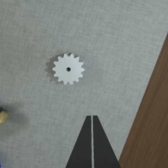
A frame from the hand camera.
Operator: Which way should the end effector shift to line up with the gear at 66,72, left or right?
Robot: left
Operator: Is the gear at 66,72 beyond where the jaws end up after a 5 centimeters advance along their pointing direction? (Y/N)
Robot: Y
